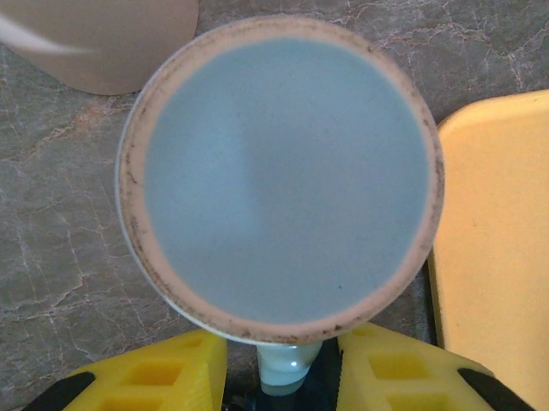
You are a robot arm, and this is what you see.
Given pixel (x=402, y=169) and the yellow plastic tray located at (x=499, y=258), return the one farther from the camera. The yellow plastic tray located at (x=499, y=258)
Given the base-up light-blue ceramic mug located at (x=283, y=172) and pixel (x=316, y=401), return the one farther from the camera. Pixel (x=316, y=401)
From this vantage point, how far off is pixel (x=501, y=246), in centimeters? Around 17.3 cm
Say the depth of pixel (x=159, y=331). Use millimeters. Around 159 mm
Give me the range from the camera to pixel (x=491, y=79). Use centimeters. Around 17.2 cm
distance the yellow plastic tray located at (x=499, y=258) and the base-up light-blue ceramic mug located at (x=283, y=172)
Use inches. Around 6.4 in
